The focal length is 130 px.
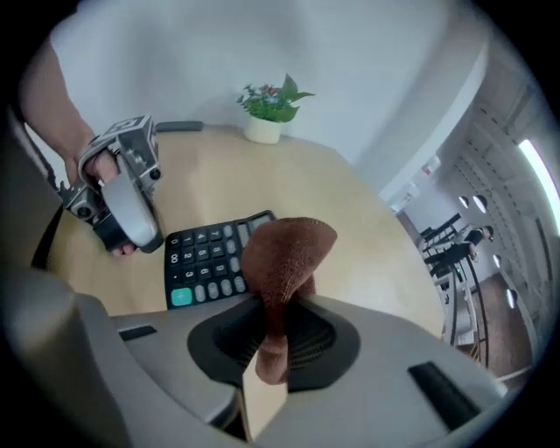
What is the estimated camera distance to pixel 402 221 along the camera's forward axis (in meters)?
2.629

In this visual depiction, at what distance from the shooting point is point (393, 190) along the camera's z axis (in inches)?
39.19

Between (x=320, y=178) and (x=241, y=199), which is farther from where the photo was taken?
(x=320, y=178)

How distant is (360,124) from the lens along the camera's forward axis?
0.599 meters

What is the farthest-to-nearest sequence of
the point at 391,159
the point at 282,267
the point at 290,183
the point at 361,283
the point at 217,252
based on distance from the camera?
1. the point at 391,159
2. the point at 290,183
3. the point at 361,283
4. the point at 217,252
5. the point at 282,267

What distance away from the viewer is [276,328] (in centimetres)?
9.1

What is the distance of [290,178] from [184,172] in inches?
9.60

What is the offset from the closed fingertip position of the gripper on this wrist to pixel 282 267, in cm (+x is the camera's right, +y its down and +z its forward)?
(0.9, -1.9, -0.9)

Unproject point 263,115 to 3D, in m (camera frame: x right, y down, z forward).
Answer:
(-0.049, -0.326, 0.332)

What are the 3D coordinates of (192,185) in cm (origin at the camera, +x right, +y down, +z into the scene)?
(-15.9, -6.8, 21.0)

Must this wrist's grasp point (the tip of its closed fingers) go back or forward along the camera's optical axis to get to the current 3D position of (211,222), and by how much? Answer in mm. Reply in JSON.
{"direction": "forward", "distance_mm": 77}

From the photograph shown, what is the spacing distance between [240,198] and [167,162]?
19.4 centimetres

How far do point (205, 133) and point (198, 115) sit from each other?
0.108 metres

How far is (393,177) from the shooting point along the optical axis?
78.9 cm

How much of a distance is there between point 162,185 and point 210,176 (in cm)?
9.3

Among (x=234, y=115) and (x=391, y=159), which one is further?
(x=391, y=159)

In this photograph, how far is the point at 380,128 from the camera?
2.137 ft

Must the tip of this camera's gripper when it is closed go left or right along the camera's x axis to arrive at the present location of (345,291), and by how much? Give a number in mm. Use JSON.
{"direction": "right", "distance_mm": 113}

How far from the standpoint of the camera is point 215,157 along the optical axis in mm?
276

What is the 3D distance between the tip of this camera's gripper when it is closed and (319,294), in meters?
0.105

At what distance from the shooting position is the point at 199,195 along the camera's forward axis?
0.664ft

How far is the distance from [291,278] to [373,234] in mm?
328

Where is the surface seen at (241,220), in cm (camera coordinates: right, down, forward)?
(-5.4, -0.2, 17.7)

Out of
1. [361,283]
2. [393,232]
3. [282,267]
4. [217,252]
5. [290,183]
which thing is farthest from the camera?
[393,232]

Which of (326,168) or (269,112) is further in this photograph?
(326,168)

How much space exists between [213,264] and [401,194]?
189.6 centimetres

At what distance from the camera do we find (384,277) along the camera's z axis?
0.771ft
